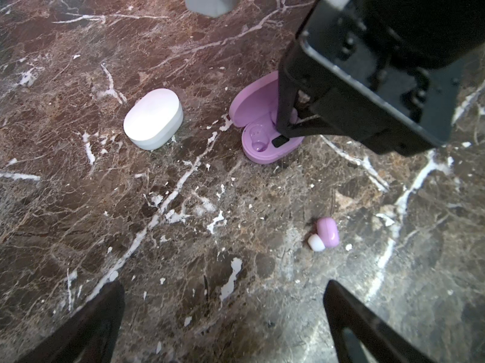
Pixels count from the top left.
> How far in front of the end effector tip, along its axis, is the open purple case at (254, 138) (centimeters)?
About 11.8cm.
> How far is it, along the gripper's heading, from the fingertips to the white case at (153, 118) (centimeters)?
About 13.1cm.
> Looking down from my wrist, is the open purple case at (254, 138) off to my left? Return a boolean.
False
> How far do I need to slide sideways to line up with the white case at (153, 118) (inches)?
Left 2.4in.
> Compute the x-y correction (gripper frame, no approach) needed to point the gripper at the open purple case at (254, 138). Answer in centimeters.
Right 3.2cm and up 3.2cm.
